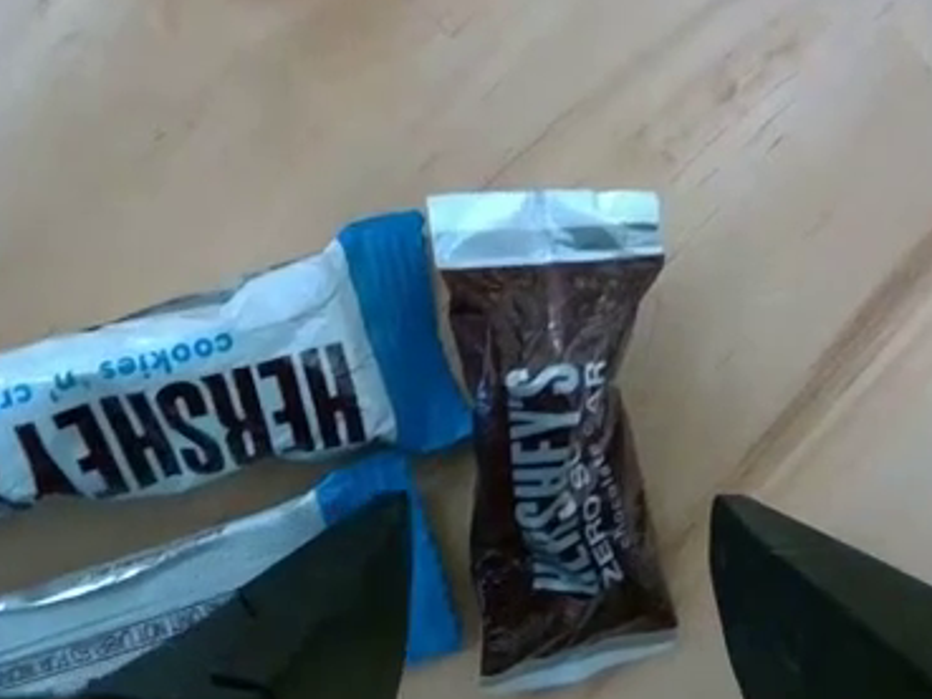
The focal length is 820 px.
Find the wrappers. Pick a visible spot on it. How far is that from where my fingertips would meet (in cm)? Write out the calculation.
Where the fingertips would meet: at (565, 530), depth: about 11.0 cm
Wrappers: at (544, 430), depth: about 10.5 cm
Forward = object depth - fingertip depth = 10.5 - 11.0 = -0.5 cm
Right of the fingertips: about -0.3 cm
Down from the fingertips: about -1.4 cm
Distance = sqrt(forward^2 + right^2 + down^2) = sqrt((-0.5)^2 + (-0.3)^2 + (-1.4)^2) = 1.5 cm
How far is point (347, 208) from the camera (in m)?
0.118
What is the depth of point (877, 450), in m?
0.127
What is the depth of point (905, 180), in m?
0.124
